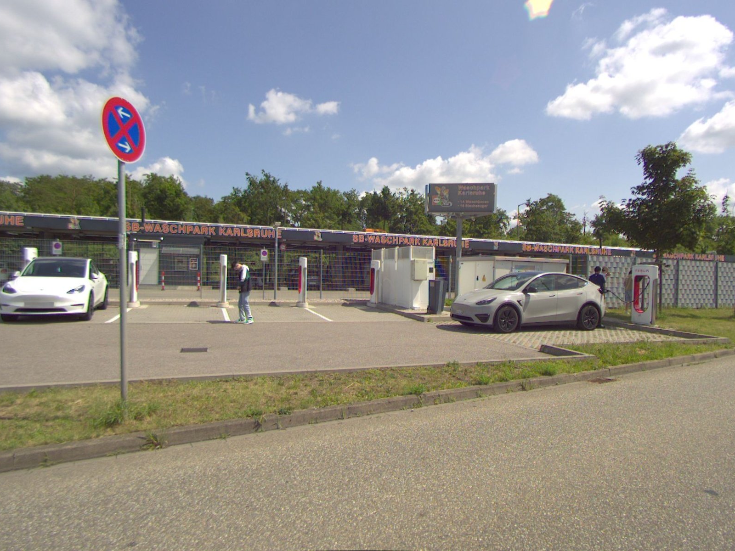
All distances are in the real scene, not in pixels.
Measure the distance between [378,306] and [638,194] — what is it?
956 centimetres

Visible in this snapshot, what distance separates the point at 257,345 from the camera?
29.7 ft

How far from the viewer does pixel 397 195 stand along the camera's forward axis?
7354 cm

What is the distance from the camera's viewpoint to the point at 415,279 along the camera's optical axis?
1690cm

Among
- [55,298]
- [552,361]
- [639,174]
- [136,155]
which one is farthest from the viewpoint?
[639,174]

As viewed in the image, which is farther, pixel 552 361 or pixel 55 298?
pixel 55 298

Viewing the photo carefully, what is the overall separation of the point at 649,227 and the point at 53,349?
16762 millimetres

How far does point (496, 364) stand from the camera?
23.2 feet

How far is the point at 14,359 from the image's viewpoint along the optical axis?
7.08 m

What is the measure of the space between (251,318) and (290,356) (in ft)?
16.7

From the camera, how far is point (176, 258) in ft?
92.3

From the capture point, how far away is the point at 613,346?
865 cm

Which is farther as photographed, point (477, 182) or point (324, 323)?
point (477, 182)

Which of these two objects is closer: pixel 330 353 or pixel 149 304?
pixel 330 353

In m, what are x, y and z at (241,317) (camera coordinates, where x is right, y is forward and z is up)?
(-3.55, 12.72, -1.13)

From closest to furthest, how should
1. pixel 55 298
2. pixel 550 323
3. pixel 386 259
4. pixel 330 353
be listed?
pixel 330 353, pixel 55 298, pixel 550 323, pixel 386 259

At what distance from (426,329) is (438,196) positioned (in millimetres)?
9519

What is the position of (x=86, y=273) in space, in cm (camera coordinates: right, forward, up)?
(-785, 1261, 4)

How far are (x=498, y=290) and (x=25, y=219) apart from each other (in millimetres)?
26484

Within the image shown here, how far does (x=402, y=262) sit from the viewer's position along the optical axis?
1714 centimetres

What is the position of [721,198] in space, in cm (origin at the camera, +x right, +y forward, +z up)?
(1417, 1821, 297)

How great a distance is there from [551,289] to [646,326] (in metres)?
2.96

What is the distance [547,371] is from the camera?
6972 mm
